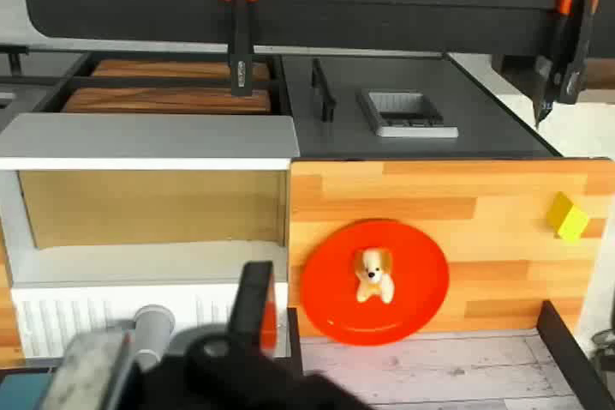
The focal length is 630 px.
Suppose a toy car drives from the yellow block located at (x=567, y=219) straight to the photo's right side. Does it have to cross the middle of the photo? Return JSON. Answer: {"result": "no"}
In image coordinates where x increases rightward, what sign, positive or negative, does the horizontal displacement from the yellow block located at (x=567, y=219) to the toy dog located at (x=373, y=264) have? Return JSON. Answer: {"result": "negative"}
